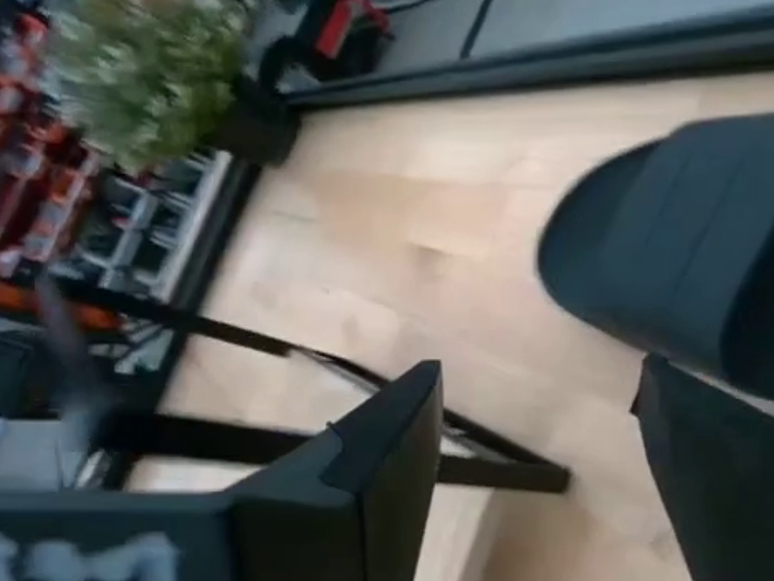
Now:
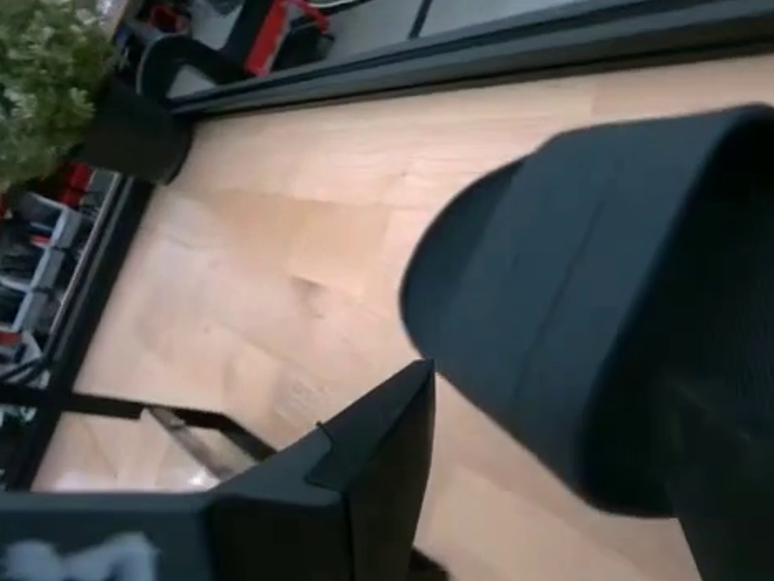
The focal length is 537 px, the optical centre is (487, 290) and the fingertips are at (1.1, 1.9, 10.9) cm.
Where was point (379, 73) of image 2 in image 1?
[494, 74]
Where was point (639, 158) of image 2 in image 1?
[764, 142]
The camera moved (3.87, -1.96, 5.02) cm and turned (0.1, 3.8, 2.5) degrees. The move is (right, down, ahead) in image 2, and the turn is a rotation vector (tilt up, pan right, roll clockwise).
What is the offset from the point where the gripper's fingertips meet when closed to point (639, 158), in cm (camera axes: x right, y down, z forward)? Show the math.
Match in image 1: (764, 142)
Lens distortion: small
Without the rotation = (764, 142) rotated by (-0.1, -3.8, -2.5) degrees = (714, 137)
Parallax in x = 714 - 639 = 75 px
Pixels from centre = 714 - 487 = 227 px
Depth = (focal length × move right - pixels from centre × move ahead) / parallax = (537 × 3.87 - 227 × 5.02) / 75 = (2078.19 - 1139.54) / 75 = 938.65 / 75 = 12.5 cm
Right of the camera = (x - centre x) × depth / focal length = (639 - 487) × 12.5 / 537 = 3.5 cm
Down from the camera = (y - centre y) × depth / focal length = (158 - 290) × 12.5 / 537 = -3.1 cm
Offset = (right, down, depth) - fingertips = (3.5, -3.1, 12.5) - (1.1, 1.9, 10.9) = (2.4, -5.0, 1.6) cm
Between the fingers? no
